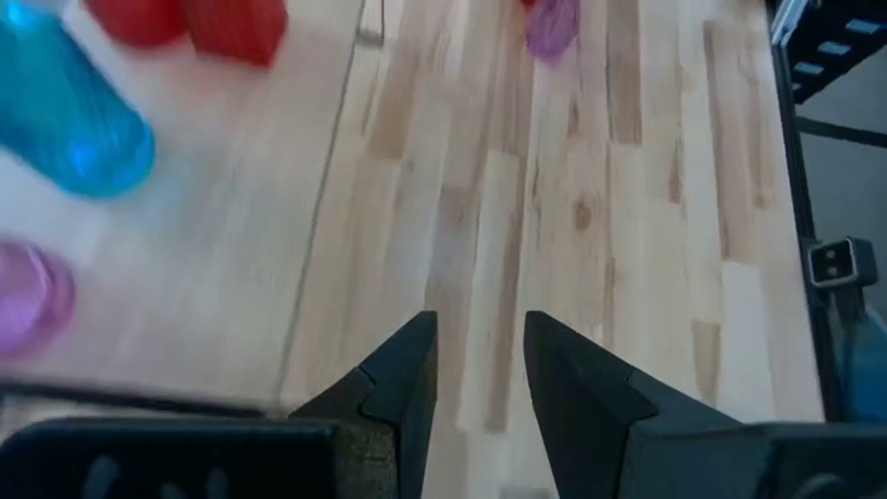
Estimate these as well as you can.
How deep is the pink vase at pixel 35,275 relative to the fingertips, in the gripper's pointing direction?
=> 11.5 cm
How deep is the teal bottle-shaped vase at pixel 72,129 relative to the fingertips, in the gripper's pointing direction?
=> 12.9 cm
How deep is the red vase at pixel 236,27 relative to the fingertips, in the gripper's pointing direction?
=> 21.5 cm
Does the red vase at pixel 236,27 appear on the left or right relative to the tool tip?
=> left
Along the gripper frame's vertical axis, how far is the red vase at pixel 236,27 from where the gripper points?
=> up: 9.4 cm
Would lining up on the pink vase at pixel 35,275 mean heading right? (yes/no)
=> no
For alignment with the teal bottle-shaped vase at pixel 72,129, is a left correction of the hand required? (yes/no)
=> yes
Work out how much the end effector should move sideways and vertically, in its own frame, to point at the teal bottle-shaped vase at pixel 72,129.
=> left: 19.4 cm and up: 3.8 cm
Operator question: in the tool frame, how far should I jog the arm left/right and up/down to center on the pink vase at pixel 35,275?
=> left: 22.4 cm and down: 3.4 cm
